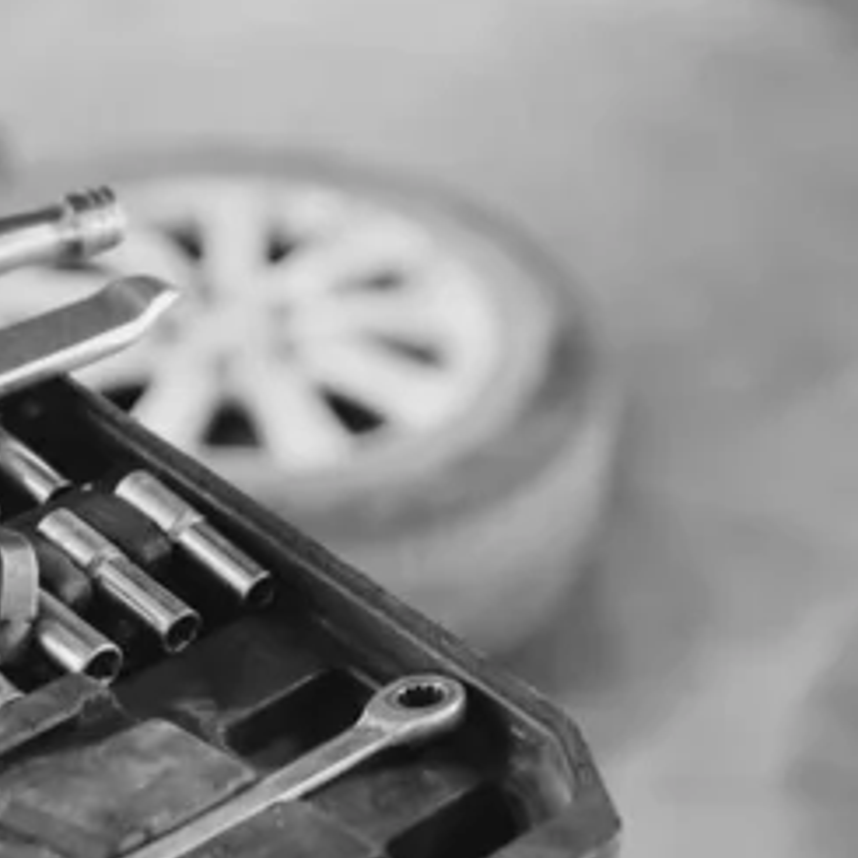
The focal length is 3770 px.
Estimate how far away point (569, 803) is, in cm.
109.3
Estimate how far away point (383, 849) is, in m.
1.08
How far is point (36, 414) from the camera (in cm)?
125.3
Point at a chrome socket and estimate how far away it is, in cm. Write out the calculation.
Location: (197, 537)
Endpoints: (124, 478), (267, 600)
Size in pixels = sqrt((267 - 124)^2 + (600 - 478)^2) = 188 px
Physical size ≈ 5.9 cm
Depth = focal length * physical size / size in pixels = 3770 * 5.9 / 188 = 118.3 cm
